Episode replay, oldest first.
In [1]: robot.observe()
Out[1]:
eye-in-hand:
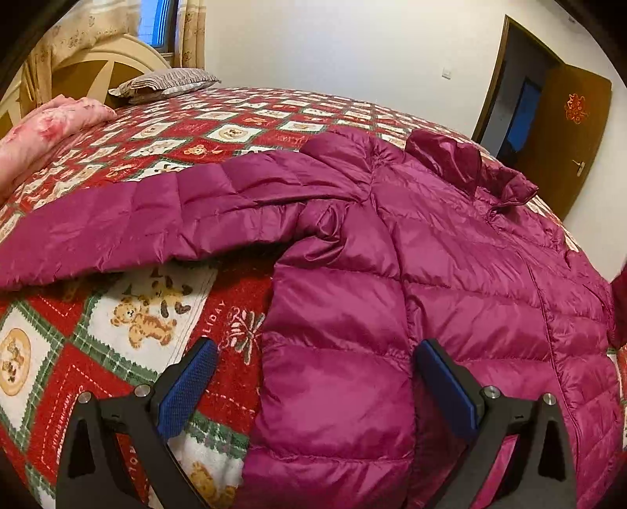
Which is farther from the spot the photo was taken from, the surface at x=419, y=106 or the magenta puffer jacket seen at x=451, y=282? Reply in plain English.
Between the surface at x=419, y=106 and the magenta puffer jacket seen at x=451, y=282, the greater distance from the camera belongs to the surface at x=419, y=106.
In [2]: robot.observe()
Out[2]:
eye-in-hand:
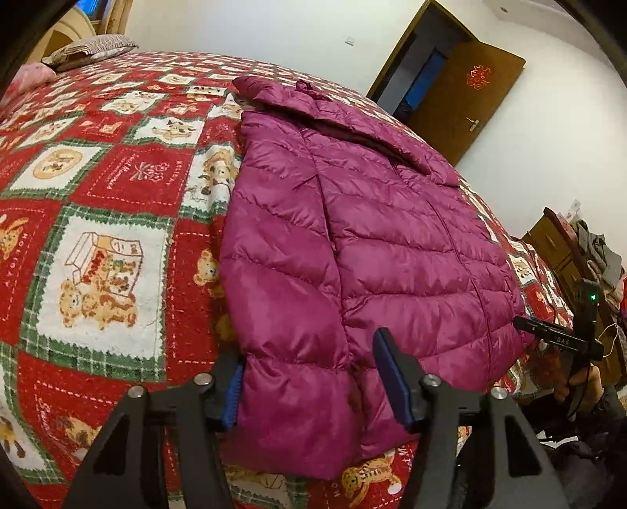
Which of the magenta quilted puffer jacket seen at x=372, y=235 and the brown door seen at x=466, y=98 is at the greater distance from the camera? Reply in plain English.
Of the magenta quilted puffer jacket seen at x=372, y=235 and the brown door seen at x=466, y=98, the one sitting further away is the brown door.
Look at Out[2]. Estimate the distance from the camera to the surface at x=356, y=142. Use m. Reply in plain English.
The distance from the camera to the surface at x=356, y=142 is 0.271 metres.
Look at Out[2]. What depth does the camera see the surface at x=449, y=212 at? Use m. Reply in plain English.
The surface at x=449, y=212 is at a depth of 0.265 metres.
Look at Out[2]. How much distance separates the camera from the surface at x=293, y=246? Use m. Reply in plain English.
The range from the camera to the surface at x=293, y=246 is 0.132 metres.
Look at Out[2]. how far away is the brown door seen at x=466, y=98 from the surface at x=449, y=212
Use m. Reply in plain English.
The distance separating the surface at x=449, y=212 and the brown door seen at x=466, y=98 is roughly 2.351 metres.
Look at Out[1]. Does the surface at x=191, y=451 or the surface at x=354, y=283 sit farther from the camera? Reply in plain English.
Of the surface at x=191, y=451 and the surface at x=354, y=283, the one with the larger depth is the surface at x=354, y=283.
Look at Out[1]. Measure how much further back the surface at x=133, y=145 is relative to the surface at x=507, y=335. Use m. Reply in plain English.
Along the optical axis, the surface at x=133, y=145 is offset behind the surface at x=507, y=335 by 0.164 metres.
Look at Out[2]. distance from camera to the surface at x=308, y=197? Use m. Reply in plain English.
The depth at the surface at x=308, y=197 is 0.164 metres.
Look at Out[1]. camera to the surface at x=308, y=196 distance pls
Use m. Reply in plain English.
The picture puts the surface at x=308, y=196 at a depth of 0.151 metres.
